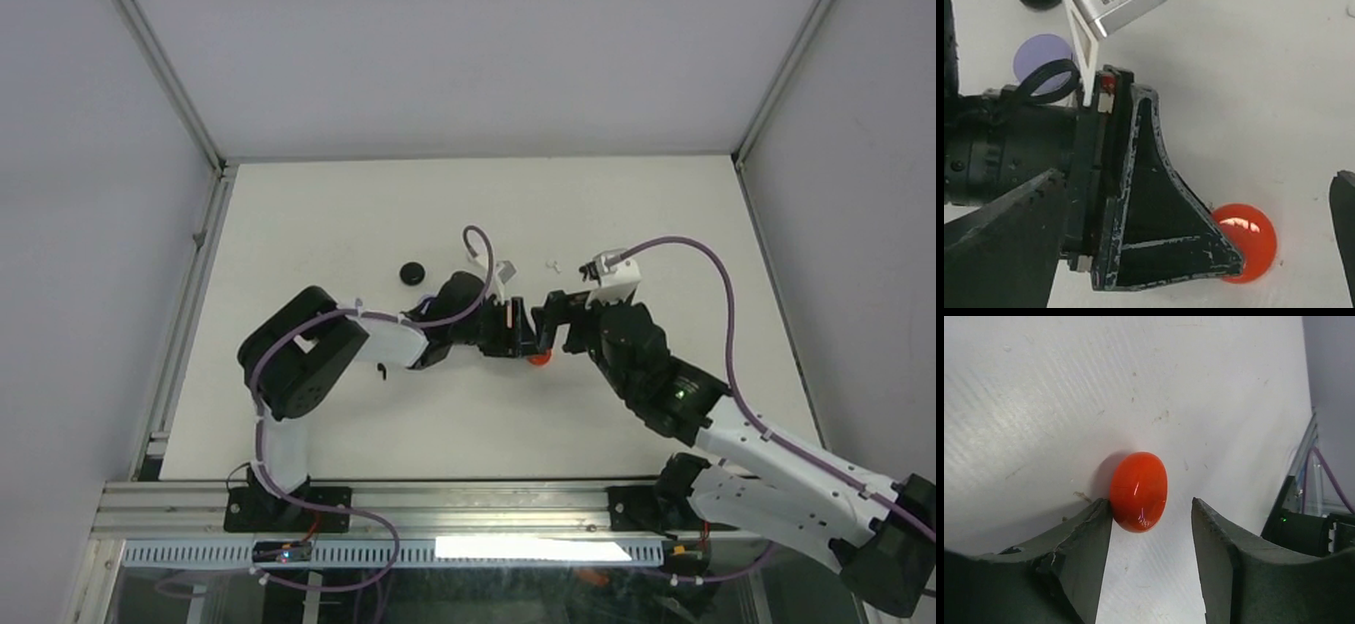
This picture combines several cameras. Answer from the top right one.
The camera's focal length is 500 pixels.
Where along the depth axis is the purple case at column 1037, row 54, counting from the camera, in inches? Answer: Maybe 16.0 in.
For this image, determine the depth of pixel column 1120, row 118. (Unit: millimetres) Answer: It's about 234 mm away.
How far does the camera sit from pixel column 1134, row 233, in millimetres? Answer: 250 mm or so.
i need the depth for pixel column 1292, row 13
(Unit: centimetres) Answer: I'd estimate 37.2 cm.
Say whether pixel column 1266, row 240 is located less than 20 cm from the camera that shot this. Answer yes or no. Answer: No.
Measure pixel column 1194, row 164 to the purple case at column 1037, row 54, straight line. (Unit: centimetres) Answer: It's about 15.9 cm.
